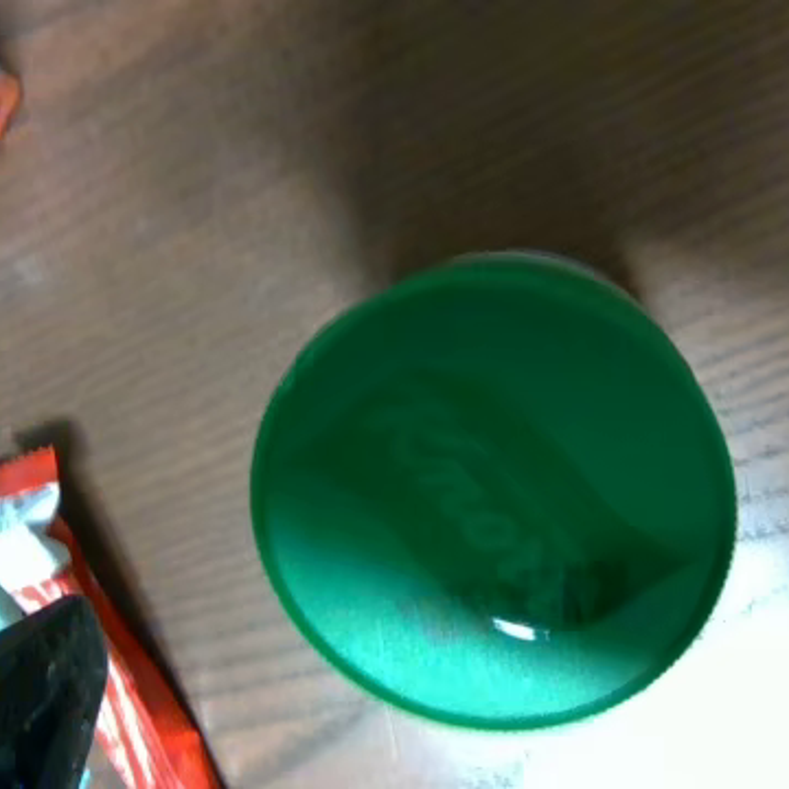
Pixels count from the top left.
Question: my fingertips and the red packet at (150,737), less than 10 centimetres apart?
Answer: no

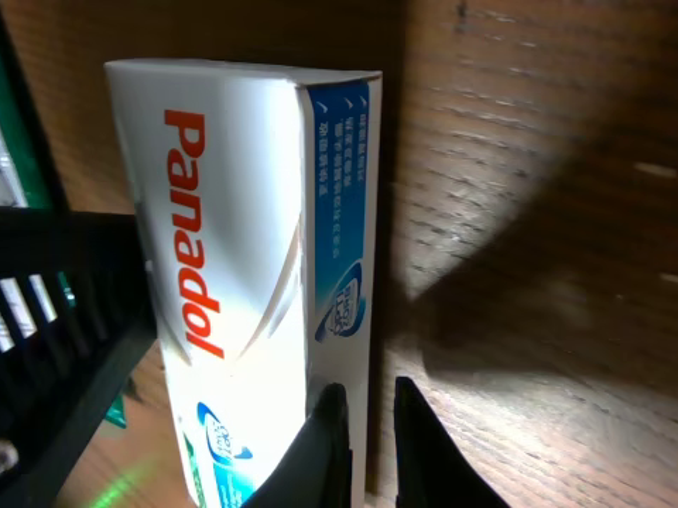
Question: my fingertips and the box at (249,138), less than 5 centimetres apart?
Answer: no

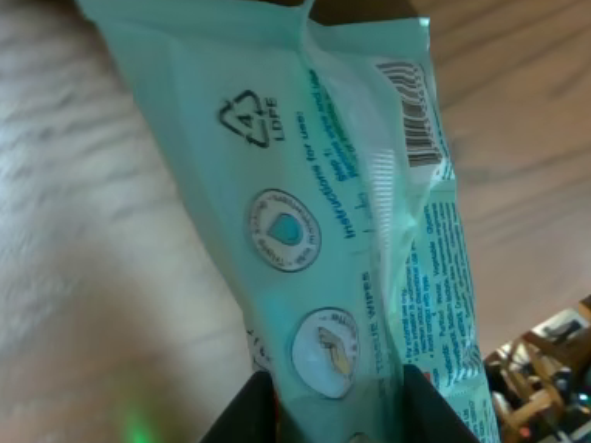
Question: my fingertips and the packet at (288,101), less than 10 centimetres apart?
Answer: yes

